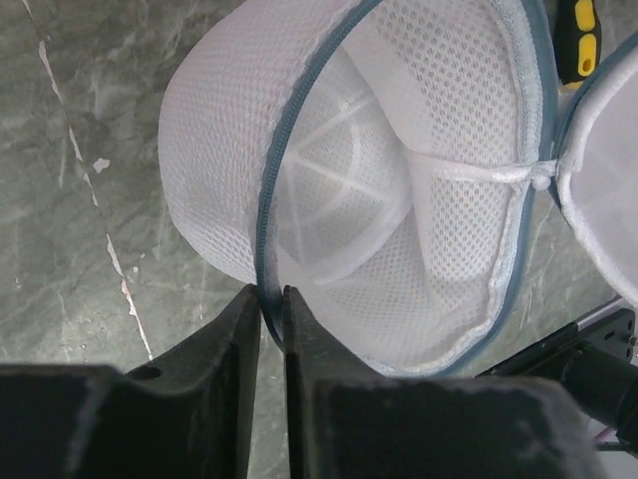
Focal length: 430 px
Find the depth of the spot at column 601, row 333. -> 18.3 inches
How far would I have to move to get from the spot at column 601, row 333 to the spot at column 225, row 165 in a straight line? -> 18.7 inches
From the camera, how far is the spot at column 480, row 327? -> 7.5 inches
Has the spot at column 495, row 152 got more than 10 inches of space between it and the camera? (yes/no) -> No
